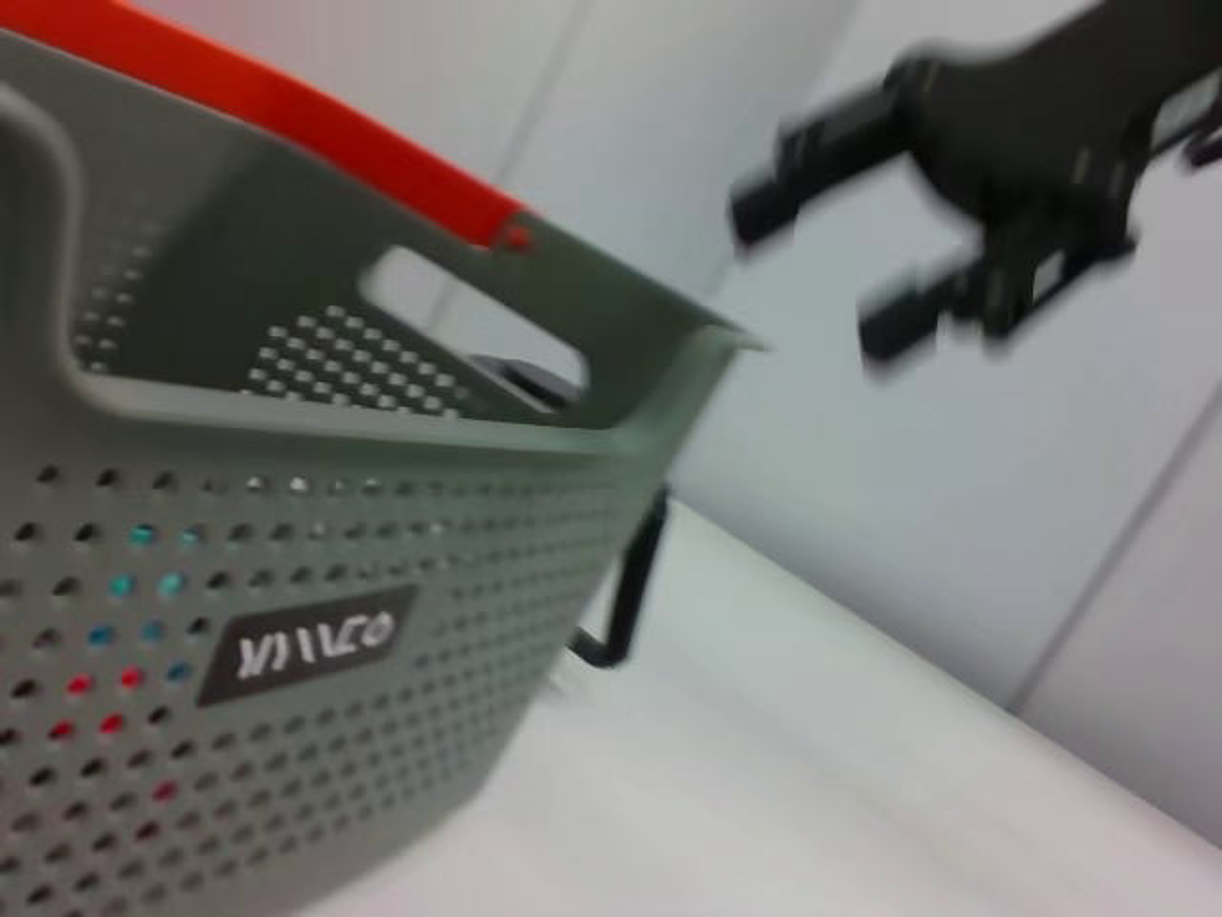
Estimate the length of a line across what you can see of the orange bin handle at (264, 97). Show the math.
True size ≈ 2.3 cm
Endpoints: (252, 125), (276, 71)
Apparent size = √((276 − 252)² + (125 − 71)²) = 59 px
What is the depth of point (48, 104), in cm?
40.2
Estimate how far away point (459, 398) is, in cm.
45.7
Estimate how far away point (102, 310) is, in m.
0.457
